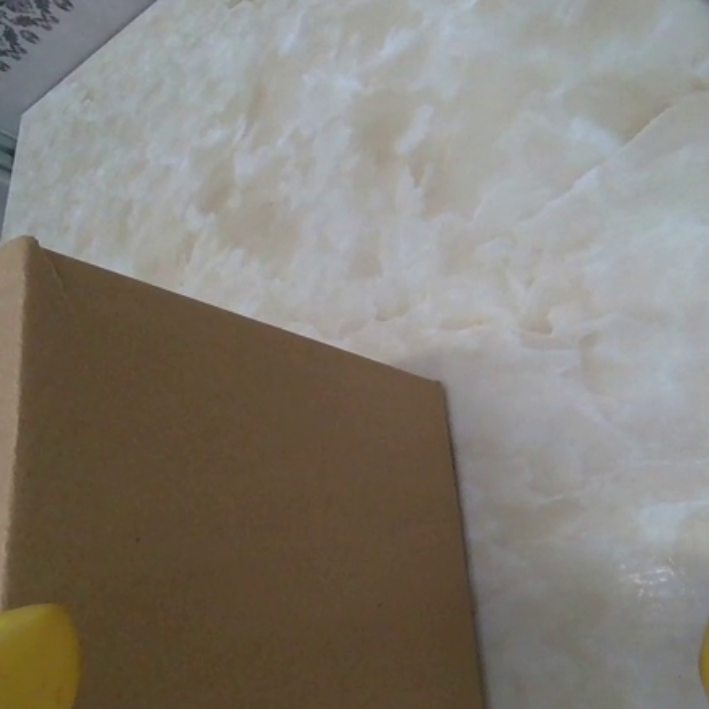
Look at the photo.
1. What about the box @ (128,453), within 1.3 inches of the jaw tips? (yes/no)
no
